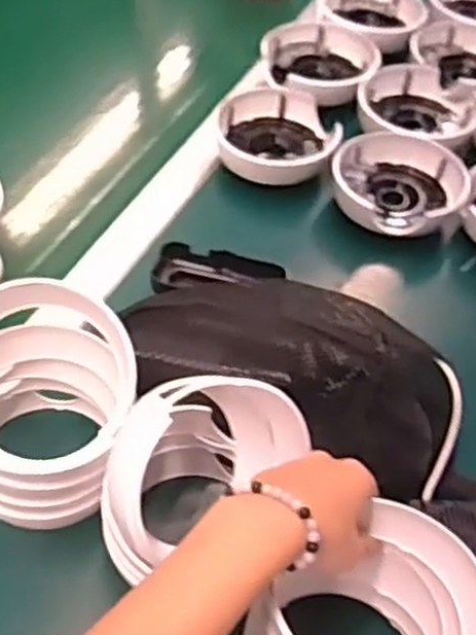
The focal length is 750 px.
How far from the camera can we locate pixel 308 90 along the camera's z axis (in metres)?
0.815

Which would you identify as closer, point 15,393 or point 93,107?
point 15,393

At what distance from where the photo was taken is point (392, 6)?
0.972 meters

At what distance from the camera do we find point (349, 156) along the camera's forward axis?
29.55 inches

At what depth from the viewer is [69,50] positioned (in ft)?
5.159

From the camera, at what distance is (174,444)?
0.509 meters

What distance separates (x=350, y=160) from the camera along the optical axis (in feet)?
2.463

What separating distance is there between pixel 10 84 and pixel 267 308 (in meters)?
1.103

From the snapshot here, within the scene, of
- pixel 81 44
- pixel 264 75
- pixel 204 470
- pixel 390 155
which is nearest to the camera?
pixel 204 470

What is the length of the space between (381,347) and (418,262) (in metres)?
0.203

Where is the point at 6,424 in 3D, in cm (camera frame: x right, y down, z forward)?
(-16.9, 7.8, 53.4)

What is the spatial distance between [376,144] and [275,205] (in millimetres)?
105

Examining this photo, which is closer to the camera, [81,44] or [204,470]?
[204,470]

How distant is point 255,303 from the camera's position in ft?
1.888

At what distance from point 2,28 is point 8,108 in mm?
138

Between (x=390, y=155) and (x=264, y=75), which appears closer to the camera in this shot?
(x=390, y=155)

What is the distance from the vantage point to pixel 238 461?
0.489 metres

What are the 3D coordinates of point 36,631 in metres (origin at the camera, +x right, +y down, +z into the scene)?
(-0.125, 0.193, 0.431)

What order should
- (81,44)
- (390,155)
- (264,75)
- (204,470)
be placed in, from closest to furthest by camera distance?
(204,470) < (390,155) < (264,75) < (81,44)

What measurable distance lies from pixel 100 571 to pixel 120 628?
0.169 meters

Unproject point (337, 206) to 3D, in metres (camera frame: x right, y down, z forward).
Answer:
(0.090, -0.096, 0.748)

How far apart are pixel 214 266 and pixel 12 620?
1.123ft

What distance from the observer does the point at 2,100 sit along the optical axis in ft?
4.885
